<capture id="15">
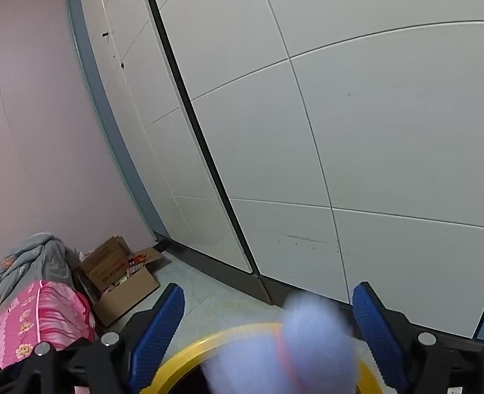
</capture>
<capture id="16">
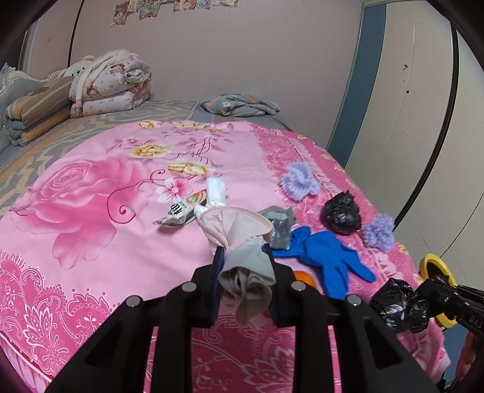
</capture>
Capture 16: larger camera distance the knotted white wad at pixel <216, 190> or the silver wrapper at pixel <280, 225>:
The knotted white wad.
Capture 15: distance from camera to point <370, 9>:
272 mm.
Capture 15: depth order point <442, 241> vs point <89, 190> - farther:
Point <89, 190>.
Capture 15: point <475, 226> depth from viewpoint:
291 mm.
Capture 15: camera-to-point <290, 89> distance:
452 mm.
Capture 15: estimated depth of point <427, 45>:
240 mm.
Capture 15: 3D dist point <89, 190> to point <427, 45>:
1793 mm.
